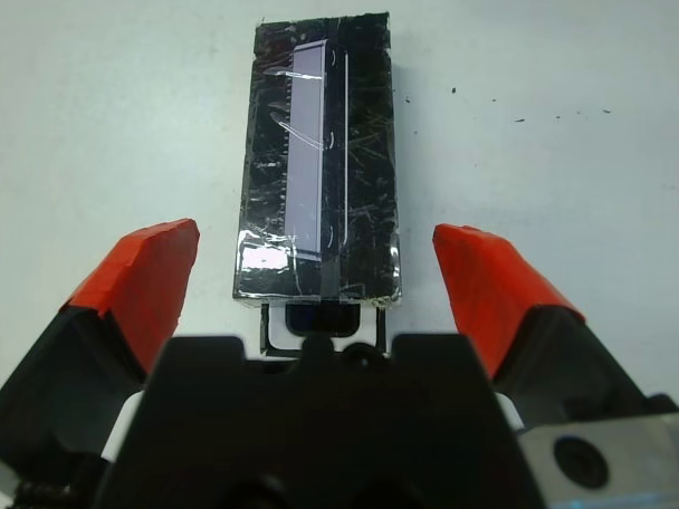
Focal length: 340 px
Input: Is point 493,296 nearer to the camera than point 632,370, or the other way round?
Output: Point 493,296 is closest.
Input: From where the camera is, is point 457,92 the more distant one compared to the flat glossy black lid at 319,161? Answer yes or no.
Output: yes
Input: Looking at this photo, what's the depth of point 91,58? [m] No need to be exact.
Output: 0.17 m, roughly.
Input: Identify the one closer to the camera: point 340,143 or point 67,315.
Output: Point 67,315 is nearer the lens.
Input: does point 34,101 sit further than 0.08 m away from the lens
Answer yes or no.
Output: yes
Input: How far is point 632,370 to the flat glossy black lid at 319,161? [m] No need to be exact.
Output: approx 0.16 m
